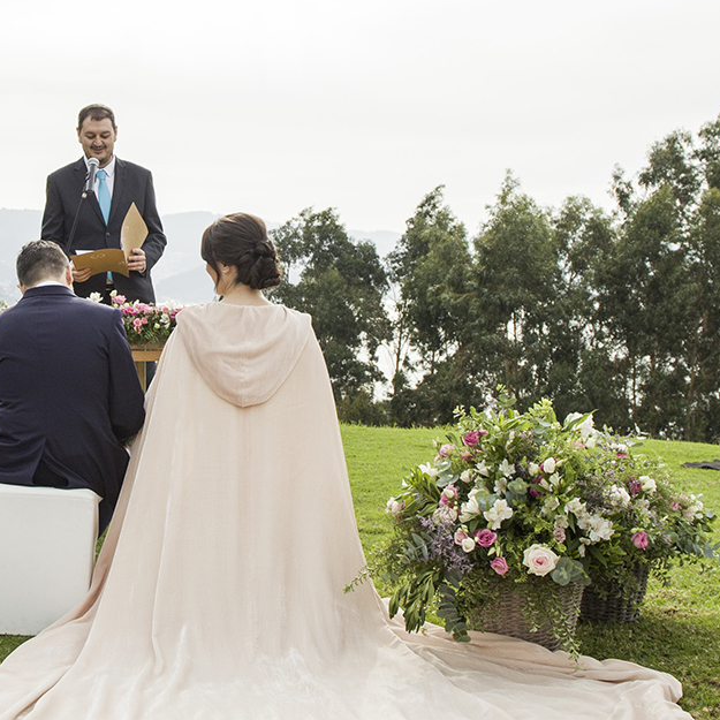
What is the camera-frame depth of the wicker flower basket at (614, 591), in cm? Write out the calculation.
Opposite edges: (582, 593), (645, 593)
True size across the line of sight ≈ 31.2 cm
Size in the image = 645 - 582 = 63 px
Focal length ≈ 1260 px
Depth = focal length * true size / size in the image = 1260 * 31.2 / 63 = 624.0 cm
